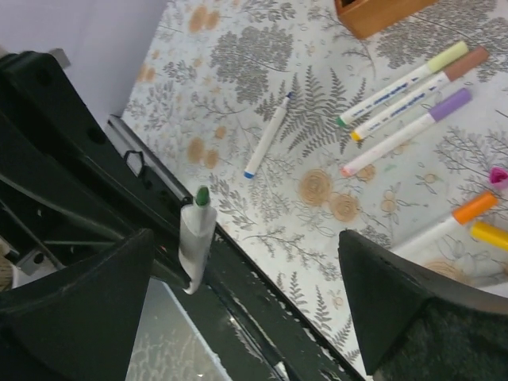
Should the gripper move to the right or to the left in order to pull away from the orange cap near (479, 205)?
Left
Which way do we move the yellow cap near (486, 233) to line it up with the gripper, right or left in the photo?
Left
